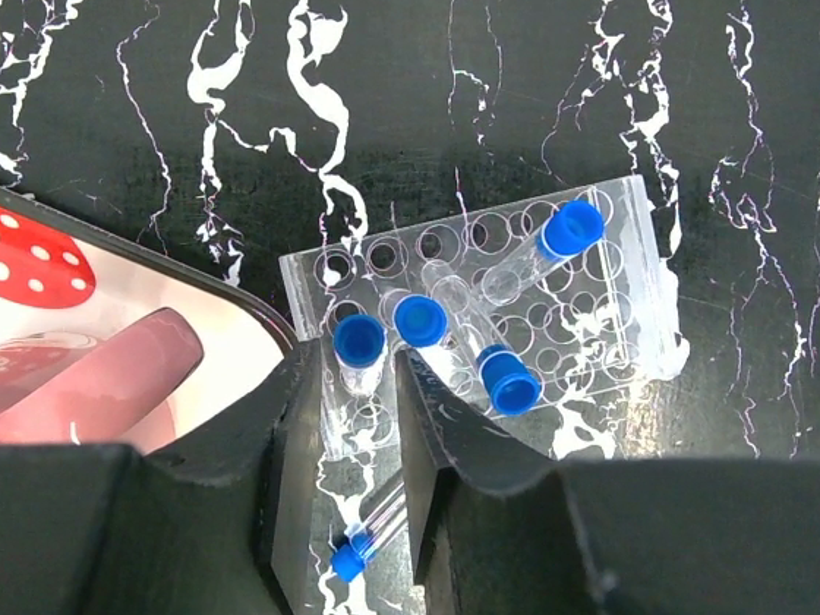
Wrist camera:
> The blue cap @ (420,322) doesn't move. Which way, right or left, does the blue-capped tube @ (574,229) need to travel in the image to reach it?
left
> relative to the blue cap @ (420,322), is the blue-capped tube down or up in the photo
up
